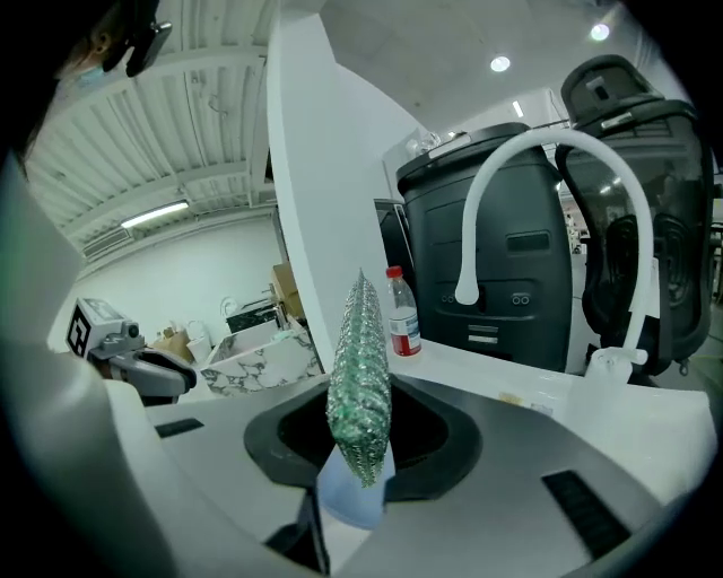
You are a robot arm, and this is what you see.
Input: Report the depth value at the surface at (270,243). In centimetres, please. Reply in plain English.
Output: Measured from the camera, the surface at (270,243) is 333.7cm away.
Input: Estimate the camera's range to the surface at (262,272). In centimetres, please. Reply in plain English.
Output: From the viewpoint of this photo, the surface at (262,272) is 327.6cm away.
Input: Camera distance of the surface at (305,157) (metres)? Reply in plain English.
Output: In this image, the depth of the surface at (305,157) is roughly 0.363m.
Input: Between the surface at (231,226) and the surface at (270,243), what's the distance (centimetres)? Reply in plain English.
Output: A string stretched from the surface at (231,226) to the surface at (270,243) would measure 92.4cm.
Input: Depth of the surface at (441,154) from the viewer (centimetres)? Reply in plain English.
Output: The depth of the surface at (441,154) is 38.9cm.
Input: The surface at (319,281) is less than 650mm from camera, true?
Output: Yes.
